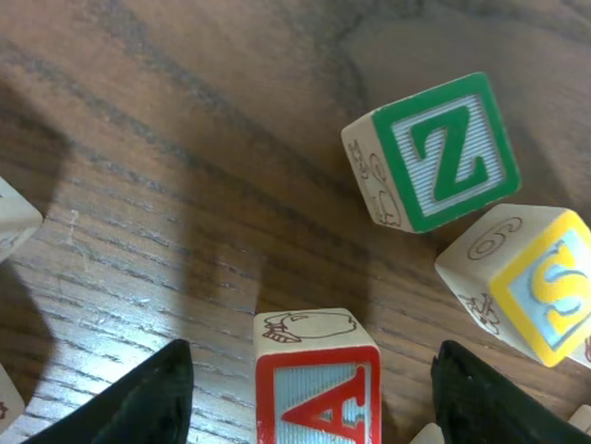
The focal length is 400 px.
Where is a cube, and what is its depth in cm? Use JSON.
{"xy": [429, 153], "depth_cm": 9.0}
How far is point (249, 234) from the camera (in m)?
0.12
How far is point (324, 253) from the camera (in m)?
0.12
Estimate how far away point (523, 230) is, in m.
0.10
